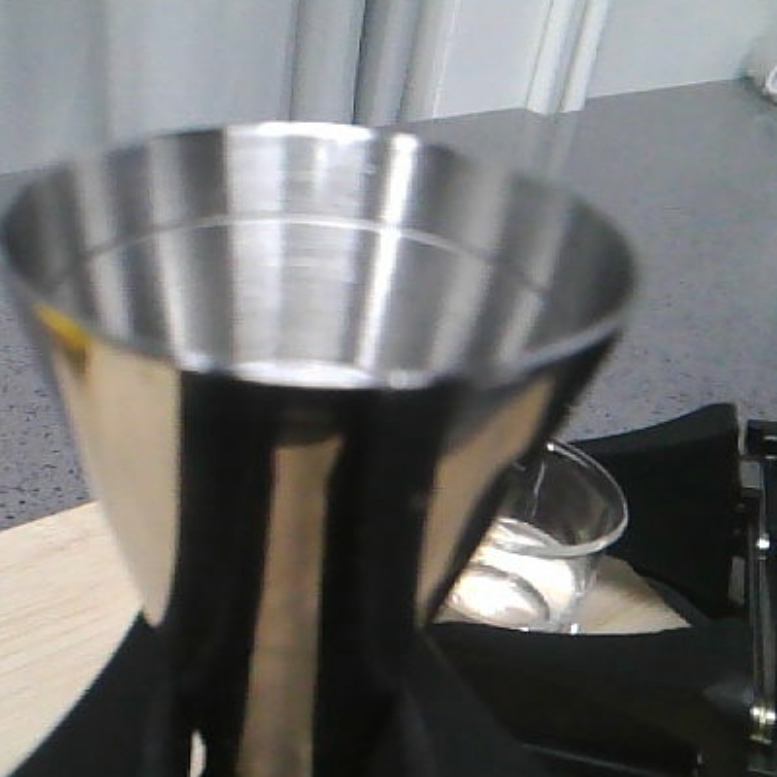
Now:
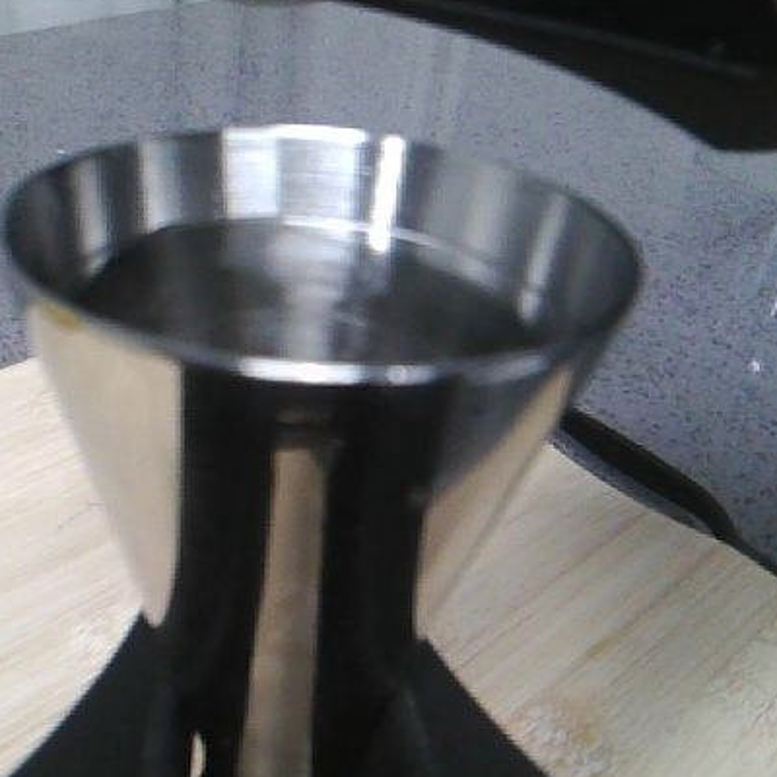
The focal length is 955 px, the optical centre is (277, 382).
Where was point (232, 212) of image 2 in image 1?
moved
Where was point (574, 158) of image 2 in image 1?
[677, 310]
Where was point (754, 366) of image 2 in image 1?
out of view
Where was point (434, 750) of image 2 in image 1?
on the gripper
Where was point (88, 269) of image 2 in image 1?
moved
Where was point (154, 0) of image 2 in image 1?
hidden
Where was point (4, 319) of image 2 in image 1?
hidden
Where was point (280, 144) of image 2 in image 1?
moved
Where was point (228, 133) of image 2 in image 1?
moved
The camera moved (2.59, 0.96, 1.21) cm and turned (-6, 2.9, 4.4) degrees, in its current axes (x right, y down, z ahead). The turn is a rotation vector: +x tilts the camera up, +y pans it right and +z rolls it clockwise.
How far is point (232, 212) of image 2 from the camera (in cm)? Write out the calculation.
Match in image 1: it moved, so can't triangulate
Depth ~ 9.6 cm
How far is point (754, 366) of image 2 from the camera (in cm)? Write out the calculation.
Match in image 1: out of view, so can't triangulate
Depth ~ 36.0 cm
